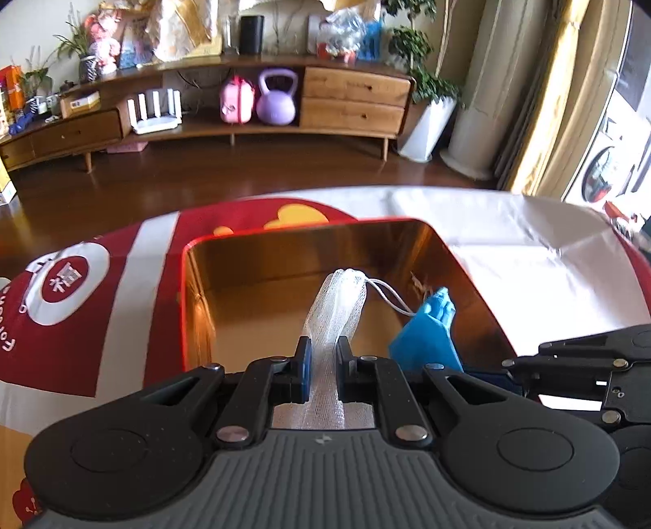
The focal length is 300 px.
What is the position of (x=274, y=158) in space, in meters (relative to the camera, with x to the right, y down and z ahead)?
(-0.223, -0.529, 1.351)

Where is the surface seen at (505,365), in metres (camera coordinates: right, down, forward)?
(0.093, 0.047, 0.128)

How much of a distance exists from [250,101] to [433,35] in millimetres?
964

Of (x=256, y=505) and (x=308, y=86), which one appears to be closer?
(x=256, y=505)

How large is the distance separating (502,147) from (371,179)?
802mm

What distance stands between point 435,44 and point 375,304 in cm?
155.3

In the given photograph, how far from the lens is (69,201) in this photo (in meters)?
1.013

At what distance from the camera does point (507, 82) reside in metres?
1.092

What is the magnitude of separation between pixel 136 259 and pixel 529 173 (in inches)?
66.33

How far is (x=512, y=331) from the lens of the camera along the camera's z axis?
235mm

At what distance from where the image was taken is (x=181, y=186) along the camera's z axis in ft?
3.762

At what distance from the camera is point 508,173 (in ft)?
4.367

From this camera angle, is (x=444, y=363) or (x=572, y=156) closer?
(x=444, y=363)

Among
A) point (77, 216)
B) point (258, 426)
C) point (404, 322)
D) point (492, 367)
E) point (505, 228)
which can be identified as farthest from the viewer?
point (77, 216)

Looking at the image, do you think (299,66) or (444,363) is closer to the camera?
(444,363)

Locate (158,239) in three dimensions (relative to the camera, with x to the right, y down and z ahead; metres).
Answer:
(-0.154, -0.029, 0.257)

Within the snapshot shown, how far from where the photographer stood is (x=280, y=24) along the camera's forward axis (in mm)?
1127

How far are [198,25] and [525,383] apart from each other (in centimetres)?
158.0

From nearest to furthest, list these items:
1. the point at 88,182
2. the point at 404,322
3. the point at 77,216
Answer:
the point at 404,322 → the point at 77,216 → the point at 88,182

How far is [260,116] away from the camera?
122.1 centimetres

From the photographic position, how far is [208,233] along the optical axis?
0.271 metres

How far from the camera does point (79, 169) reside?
1171 mm

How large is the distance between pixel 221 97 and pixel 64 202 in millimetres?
883
